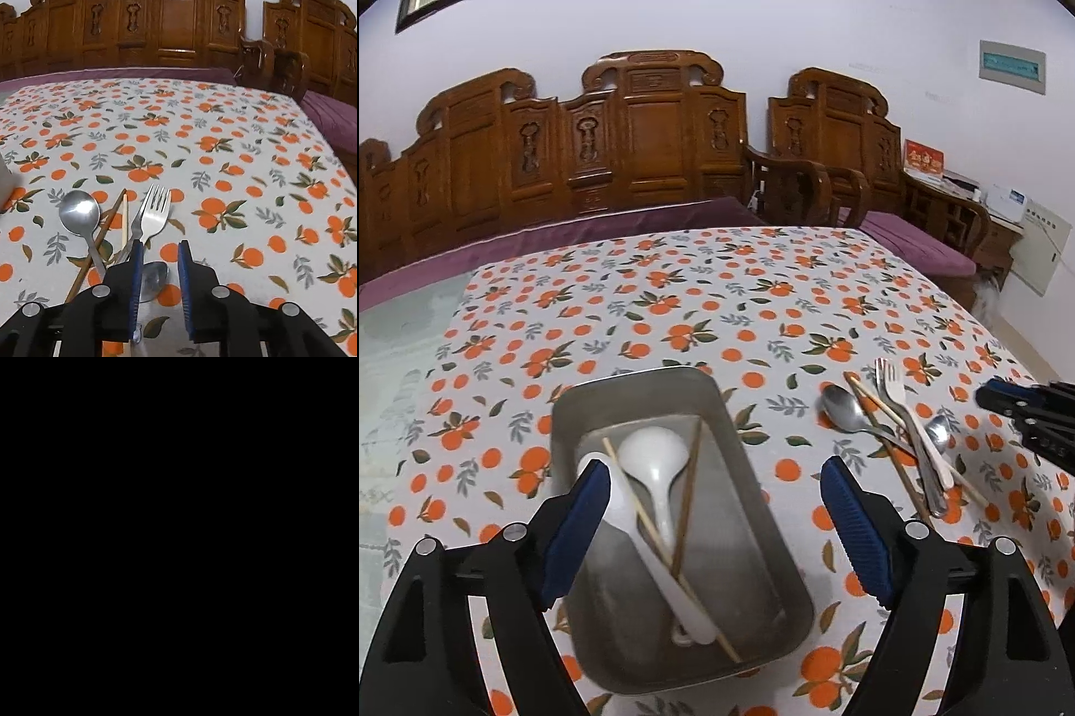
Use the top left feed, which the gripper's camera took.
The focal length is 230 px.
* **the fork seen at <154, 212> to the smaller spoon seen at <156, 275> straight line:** 8 cm
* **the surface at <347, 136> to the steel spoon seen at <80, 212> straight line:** 86 cm
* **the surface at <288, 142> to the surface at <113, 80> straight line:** 48 cm
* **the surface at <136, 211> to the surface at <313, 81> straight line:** 130 cm
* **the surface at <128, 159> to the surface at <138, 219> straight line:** 11 cm
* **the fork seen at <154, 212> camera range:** 24 cm
